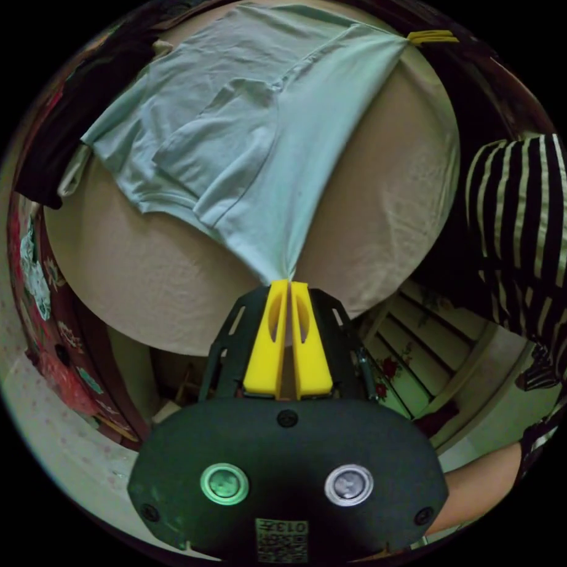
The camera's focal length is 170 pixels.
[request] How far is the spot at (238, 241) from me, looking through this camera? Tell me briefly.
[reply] About 18.8 cm from the camera.
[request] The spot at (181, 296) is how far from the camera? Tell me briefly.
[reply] Roughly 22.6 cm from the viewpoint.
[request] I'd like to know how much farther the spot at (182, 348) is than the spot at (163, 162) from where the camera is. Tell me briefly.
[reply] Just about 10.7 cm.
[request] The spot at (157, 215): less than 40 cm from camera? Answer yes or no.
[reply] yes
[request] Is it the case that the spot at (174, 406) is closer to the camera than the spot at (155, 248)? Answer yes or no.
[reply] no
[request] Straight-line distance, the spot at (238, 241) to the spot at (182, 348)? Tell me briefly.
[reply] Around 21.5 cm, point to point.
